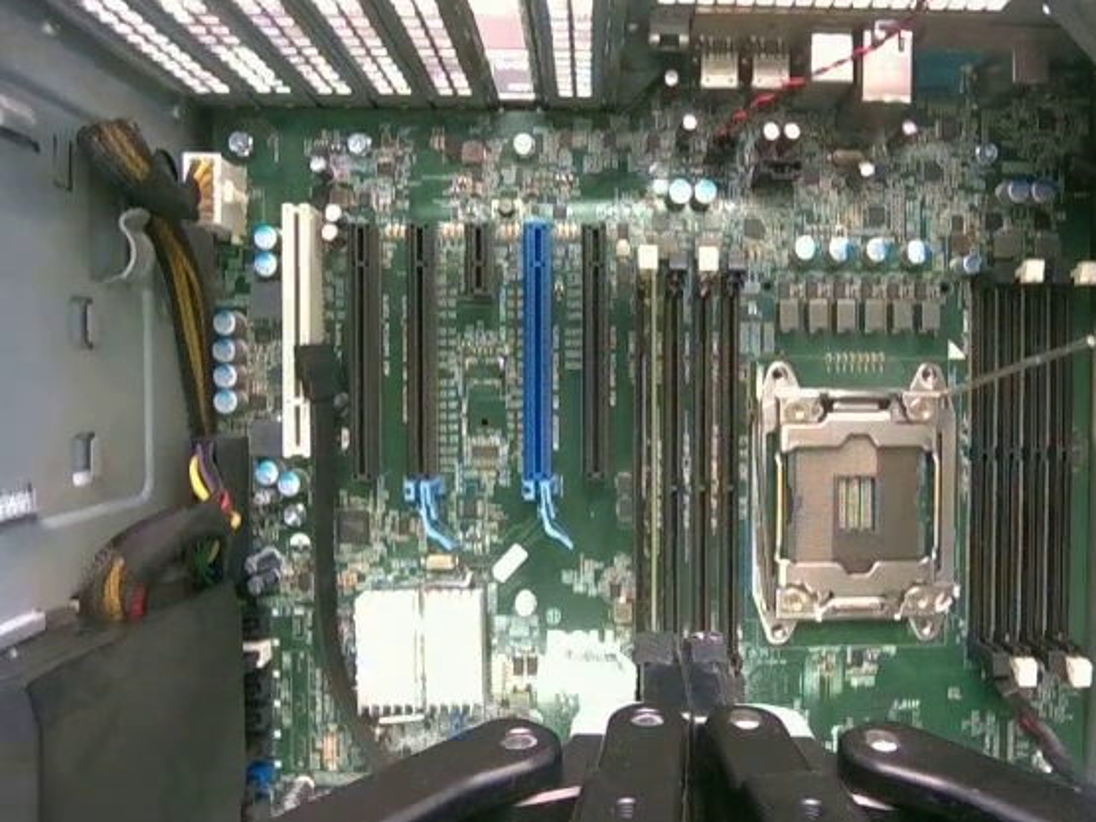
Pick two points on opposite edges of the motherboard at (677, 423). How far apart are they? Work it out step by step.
Real span ≈ 30.8 cm
Edges: (252, 446), (1088, 402)
Apparent span = √((1088 − 252)² + (446 − 402)²) = 837 px
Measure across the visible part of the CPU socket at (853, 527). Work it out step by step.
Real span ≈ 8.4 cm
Edges: (853, 390), (853, 619)
Apparent span = 619 − 390 = 229 px
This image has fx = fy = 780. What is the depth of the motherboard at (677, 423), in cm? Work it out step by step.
Depth = focal length × real span ÷ apparent span = 780 × 30.8 ÷ 837 = 28.7 cm
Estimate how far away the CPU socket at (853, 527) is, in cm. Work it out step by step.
Depth = focal length × real span ÷ apparent span = 780 × 8.4 ÷ 229 = 28.6 cm
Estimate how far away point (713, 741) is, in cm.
10.6
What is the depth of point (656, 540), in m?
0.282
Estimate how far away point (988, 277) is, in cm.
27.5
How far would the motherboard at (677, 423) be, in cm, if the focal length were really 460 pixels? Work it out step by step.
Depth = focal length × real span ÷ apparent span = 460 × 30.8 ÷ 837 = 16.9 cm
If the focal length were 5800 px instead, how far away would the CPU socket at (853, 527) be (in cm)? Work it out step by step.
Depth = focal length × real span ÷ apparent span = 5800 × 8.4 ÷ 229 = 212.8 cm
